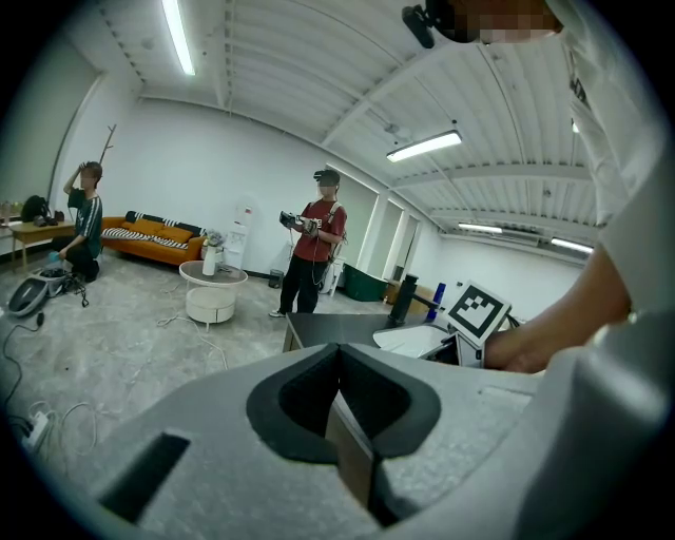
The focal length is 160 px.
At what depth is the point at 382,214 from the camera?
3914mm

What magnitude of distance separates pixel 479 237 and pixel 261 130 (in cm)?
628.2

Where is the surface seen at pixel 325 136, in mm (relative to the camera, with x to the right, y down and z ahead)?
(-230, -2448, 2509)

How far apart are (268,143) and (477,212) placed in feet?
16.16

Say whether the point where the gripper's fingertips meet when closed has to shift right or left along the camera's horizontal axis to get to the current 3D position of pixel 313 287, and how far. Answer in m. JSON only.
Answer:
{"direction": "left", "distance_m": 0.226}

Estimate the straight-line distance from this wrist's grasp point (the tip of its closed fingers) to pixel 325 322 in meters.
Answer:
0.33

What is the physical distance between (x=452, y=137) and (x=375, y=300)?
10.978 ft

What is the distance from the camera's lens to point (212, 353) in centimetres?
90.5

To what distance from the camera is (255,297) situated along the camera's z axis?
201.0cm

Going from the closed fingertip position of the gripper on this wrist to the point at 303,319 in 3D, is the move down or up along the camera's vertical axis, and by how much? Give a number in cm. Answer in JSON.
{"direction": "down", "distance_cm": 8.3}

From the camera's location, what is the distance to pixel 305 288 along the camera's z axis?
1432 millimetres

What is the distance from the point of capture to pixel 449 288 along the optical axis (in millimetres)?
4823

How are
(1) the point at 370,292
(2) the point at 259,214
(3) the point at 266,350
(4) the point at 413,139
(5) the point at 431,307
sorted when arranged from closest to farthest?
(5) the point at 431,307 < (3) the point at 266,350 < (4) the point at 413,139 < (2) the point at 259,214 < (1) the point at 370,292

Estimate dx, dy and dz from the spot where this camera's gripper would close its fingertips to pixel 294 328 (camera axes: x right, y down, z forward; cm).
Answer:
(-10.4, 8.6, 22.8)

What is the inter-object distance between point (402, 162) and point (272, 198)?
259.2 centimetres

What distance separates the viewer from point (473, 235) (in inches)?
168.14

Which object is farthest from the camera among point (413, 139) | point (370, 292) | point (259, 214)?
point (370, 292)

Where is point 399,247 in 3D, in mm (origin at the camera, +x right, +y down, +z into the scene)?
(1818, -568, 4518)

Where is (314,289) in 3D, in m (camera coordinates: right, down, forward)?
(-0.209, 0.212, 1.445)

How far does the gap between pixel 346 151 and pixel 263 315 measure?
326.1 cm

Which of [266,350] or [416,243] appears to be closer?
[266,350]

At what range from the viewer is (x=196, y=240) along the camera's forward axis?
1821 millimetres

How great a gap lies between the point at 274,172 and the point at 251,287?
2057 mm

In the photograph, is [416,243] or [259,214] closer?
[259,214]

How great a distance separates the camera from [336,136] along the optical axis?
8.136ft

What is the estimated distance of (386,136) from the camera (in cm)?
211.3

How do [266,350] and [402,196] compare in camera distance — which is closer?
[266,350]
